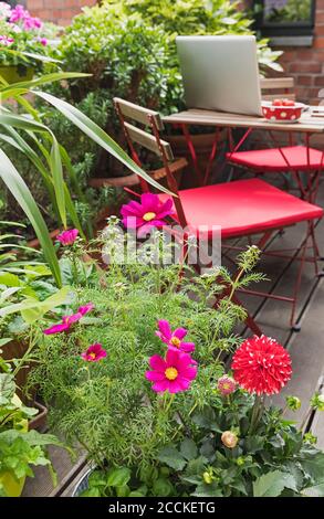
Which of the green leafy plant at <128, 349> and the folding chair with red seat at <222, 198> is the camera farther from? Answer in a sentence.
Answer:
Comparing the folding chair with red seat at <222, 198> and the green leafy plant at <128, 349>, the more distant object is the folding chair with red seat.
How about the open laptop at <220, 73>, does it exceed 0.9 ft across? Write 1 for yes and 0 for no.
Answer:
1
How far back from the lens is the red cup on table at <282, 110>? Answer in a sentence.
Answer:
The red cup on table at <282, 110> lies at roughly 8.4 ft from the camera.
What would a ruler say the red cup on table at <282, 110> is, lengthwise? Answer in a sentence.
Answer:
At full length, the red cup on table at <282, 110> measures close to 0.4 ft.
